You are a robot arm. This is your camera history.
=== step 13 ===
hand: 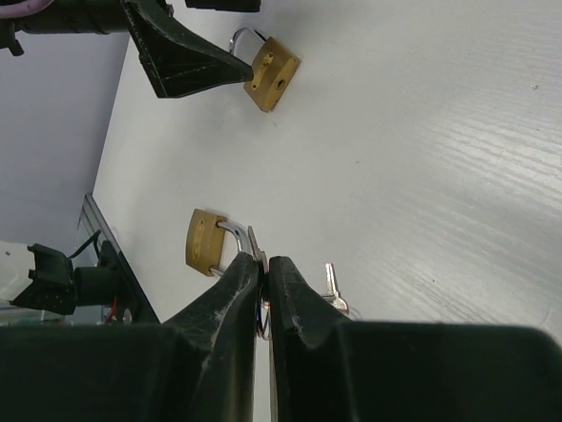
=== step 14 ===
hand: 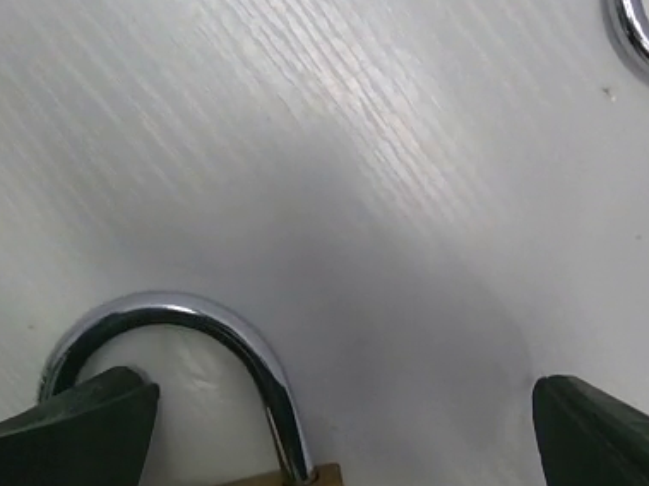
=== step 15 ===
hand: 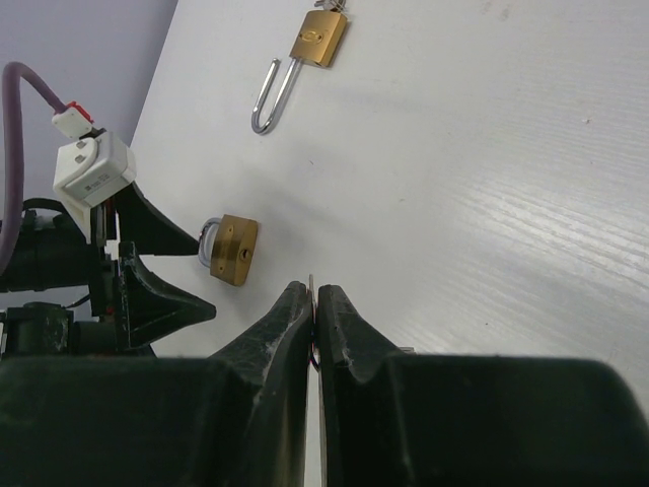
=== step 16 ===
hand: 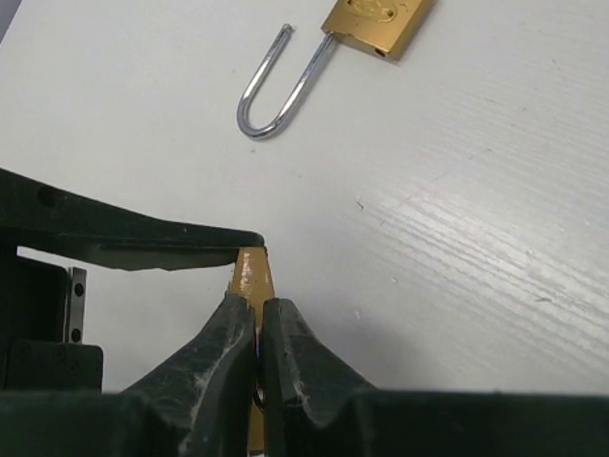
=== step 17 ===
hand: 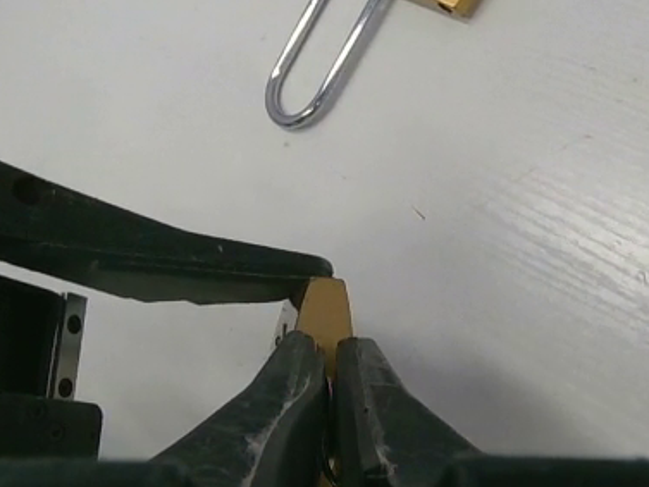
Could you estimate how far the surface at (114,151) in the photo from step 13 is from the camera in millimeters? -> 693
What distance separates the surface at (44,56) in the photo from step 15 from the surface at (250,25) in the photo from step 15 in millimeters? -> 394
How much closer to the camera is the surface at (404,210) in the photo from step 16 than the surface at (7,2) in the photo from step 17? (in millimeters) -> 292
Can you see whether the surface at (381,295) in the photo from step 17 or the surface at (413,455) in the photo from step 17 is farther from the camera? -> surface at (381,295) in the photo from step 17
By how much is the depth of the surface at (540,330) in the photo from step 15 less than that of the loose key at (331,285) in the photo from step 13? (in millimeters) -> 83
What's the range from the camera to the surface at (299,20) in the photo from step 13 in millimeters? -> 345
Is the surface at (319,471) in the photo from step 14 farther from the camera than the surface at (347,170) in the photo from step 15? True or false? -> false
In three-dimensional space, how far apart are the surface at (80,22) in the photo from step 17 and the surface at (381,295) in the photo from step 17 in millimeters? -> 342
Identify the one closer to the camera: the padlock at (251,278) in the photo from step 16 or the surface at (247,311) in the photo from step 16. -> surface at (247,311) in the photo from step 16
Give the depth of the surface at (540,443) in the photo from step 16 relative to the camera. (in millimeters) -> 32
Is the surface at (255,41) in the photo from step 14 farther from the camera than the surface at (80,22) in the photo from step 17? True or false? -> false
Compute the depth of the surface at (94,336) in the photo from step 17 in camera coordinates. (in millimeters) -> 405
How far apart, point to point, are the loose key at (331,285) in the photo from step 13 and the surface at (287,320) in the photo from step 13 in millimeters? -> 213
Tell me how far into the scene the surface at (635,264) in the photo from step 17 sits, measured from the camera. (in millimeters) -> 232
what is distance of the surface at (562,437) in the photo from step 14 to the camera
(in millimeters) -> 127
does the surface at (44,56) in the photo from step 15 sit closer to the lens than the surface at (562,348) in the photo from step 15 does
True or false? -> false
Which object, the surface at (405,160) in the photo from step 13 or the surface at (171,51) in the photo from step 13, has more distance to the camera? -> surface at (171,51) in the photo from step 13
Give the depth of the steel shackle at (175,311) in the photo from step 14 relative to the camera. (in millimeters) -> 147
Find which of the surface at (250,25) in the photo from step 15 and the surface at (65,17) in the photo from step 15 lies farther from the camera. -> surface at (65,17) in the photo from step 15
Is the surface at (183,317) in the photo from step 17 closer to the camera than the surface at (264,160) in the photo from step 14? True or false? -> false
